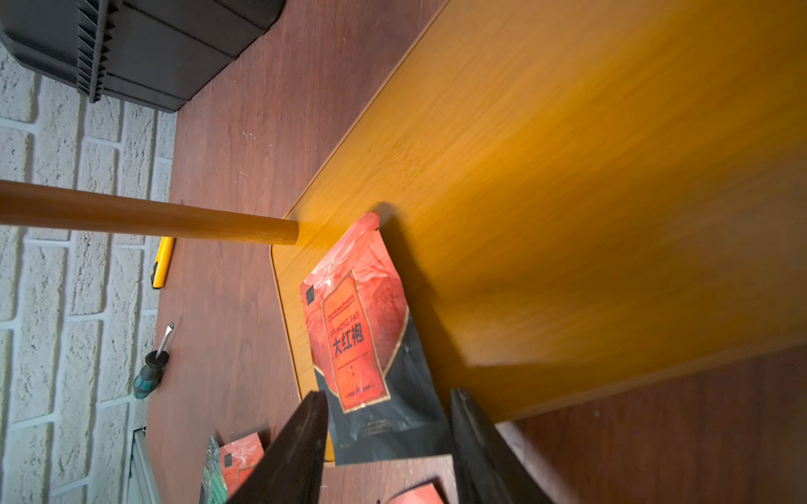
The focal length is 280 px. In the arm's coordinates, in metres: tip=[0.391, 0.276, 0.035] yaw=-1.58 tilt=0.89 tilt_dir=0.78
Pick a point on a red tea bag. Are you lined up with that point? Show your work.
Red tea bag: pixel (353, 322)
Going straight down, the gripper lands at: (411, 398)
Error right in the picture ≈ -0.030 m
Error up in the picture ≈ 0.023 m
Picture right, in the arm's axes = (cos(yaw), sin(yaw)) = (cos(-1.58), sin(-1.58)) = (-0.009, -1.000)
Picture up, in the arm's axes = (-sin(yaw), cos(yaw)) = (1.000, -0.009)
Move = error right × picture right + error up × picture up = -0.030 × (-0.009, -1.000) + 0.023 × (1.000, -0.009) = (0.023, 0.030) m
Target = tip + move = (0.391, 0.276) + (0.023, 0.030) = (0.414, 0.306) m
Distance to move = √(0.023² + 0.030²) = 0.038 m
Lined up (within 0.02 m)? 0.038 ≥ 0.02, so no
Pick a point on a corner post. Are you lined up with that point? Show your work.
Corner post: pixel (175, 219)
Going straight down, the gripper lands at: (411, 398)
Error right in the picture ≈ -0.096 m
Error up in the picture ≈ 0.066 m
Picture right, in the arm's axes = (cos(yaw), sin(yaw)) = (cos(-1.58), sin(-1.58)) = (-0.009, -1.000)
Picture up, in the arm's axes = (-sin(yaw), cos(yaw)) = (1.000, -0.009)
Move = error right × picture right + error up × picture up = -0.096 × (-0.009, -1.000) + 0.066 × (1.000, -0.009) = (0.067, 0.095) m
Target = tip + move = (0.391, 0.276) + (0.067, 0.095) = (0.458, 0.371) m
Distance to move = √(0.067² + 0.095²) = 0.116 m
Lined up (within 0.02 m)? 0.116 ≥ 0.02, so no
